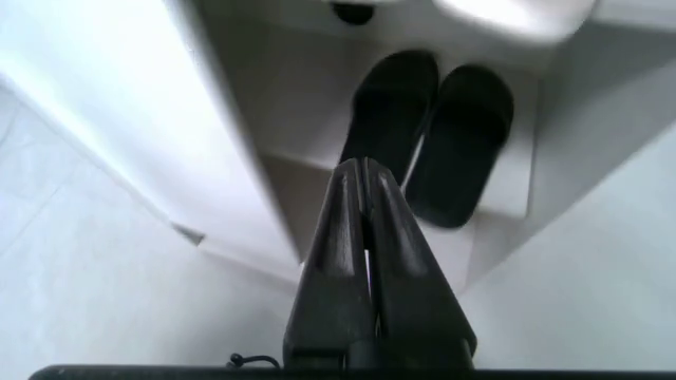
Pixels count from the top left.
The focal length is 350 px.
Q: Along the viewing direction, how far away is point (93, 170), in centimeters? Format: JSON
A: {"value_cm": 93.1}
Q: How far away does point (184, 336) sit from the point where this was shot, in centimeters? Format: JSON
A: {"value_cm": 73.2}
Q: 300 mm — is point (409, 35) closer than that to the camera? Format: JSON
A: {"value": false}
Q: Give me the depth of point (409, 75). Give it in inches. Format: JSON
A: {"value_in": 16.9}
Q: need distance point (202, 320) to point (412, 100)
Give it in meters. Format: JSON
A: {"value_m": 0.634}
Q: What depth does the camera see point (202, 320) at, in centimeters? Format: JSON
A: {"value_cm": 74.0}
